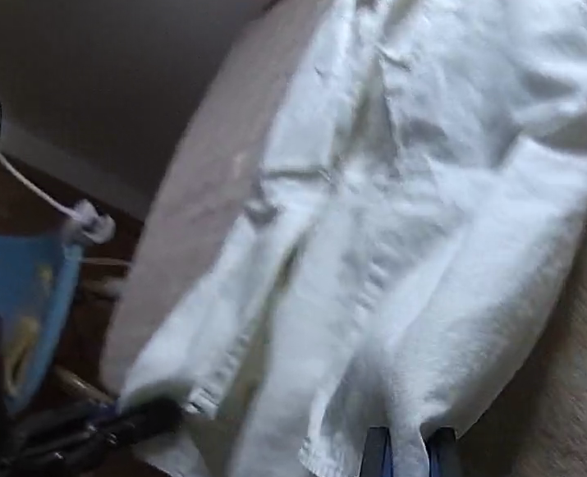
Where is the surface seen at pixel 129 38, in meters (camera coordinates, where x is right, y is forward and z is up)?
(-0.384, 1.041, 0.448)

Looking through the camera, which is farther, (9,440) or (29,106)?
(29,106)

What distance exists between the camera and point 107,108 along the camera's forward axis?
137.2 cm

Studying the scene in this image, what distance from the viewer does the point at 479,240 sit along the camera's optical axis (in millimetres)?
137

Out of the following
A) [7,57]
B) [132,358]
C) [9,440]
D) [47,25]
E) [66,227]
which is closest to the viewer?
[9,440]

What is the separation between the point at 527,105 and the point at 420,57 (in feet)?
0.266

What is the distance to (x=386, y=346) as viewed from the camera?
0.127 metres

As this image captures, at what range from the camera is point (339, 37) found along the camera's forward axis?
0.340 metres

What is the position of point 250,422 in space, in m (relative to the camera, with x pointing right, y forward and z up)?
(-0.021, 0.213, -0.079)

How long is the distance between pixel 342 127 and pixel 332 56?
3.48 inches

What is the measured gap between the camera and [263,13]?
740 millimetres

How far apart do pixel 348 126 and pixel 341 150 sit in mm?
15

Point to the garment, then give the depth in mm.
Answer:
[443, 127], 207 mm

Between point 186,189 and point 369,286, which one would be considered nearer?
point 369,286

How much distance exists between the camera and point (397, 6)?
0.890 feet

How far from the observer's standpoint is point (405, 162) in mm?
217

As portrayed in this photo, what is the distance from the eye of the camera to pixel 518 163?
15.3 centimetres

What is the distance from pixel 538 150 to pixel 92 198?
73.05 inches

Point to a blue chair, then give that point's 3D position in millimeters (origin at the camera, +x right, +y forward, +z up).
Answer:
(8, 291), at (-648, 1009, -92)
